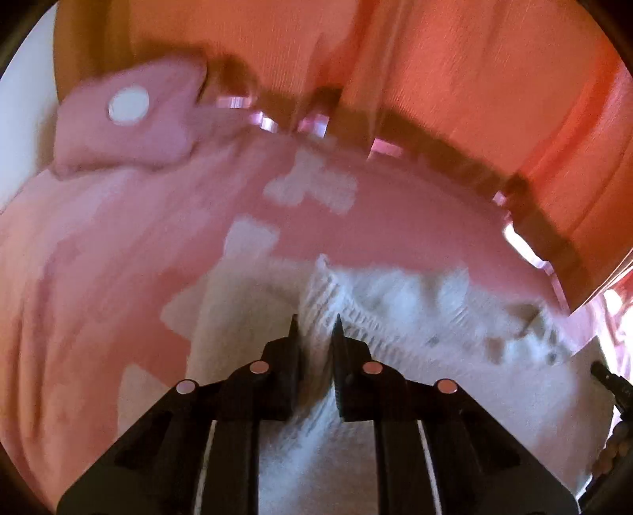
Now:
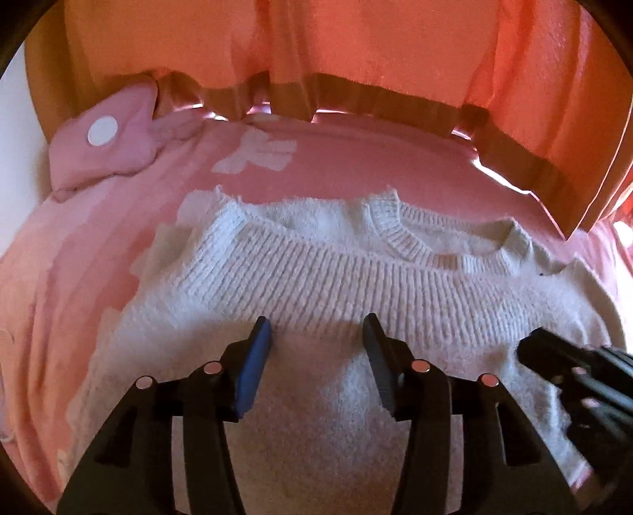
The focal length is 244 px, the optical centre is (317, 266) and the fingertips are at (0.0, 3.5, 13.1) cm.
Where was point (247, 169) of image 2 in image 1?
[306, 202]
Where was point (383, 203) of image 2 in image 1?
[455, 283]
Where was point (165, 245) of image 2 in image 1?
[224, 301]
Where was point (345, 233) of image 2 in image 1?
[422, 314]
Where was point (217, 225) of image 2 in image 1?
[326, 300]
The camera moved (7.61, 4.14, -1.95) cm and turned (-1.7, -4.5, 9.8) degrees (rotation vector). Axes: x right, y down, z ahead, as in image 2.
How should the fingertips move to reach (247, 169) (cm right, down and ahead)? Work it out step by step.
Match in image 1: (306, 202)
Lens distortion: too large to triangulate
Depth: about 25.2 cm
Right of the camera: about -8.0 cm
Down from the camera: about -10.9 cm
From the fingertips = (right, down, depth) - fingertips = (-8.0, -10.9, 25.2) - (0.0, 3.5, 13.1) = (-8.0, -14.4, 12.1) cm
Between the fingers? no
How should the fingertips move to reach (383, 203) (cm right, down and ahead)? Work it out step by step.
Match in image 1: (455, 283)
Lens distortion: too large to triangulate
Depth: about 19.8 cm
Right of the camera: about 5.6 cm
Down from the camera: about -5.3 cm
From the fingertips = (right, down, depth) - fingertips = (5.6, -5.3, 19.8) - (0.0, 3.5, 13.1) = (5.6, -8.8, 6.7) cm
Between the fingers? no
